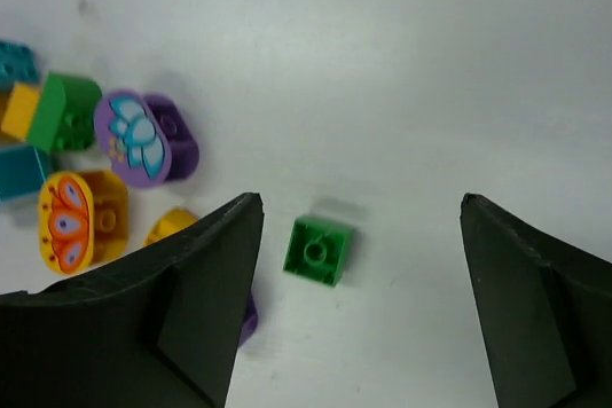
To tow the small green brick at (x=61, y=127) toward the nearer side edge of the picture, do you pull it left?
Options: no | yes
yes
Should someone push the yellow brick at (x=23, y=101) leftward, as the camera sees it, to bring it within the gripper's reach?
Options: yes | no
no
Which of left or right would make the claim 'the yellow brick at (x=23, y=101) isn't on the gripper's ___' the truth, judging by the camera view?
Options: left | right
right
If this image were spun half a turn, would the gripper appear left of the small green brick at (x=61, y=127)?
Options: yes | no
yes
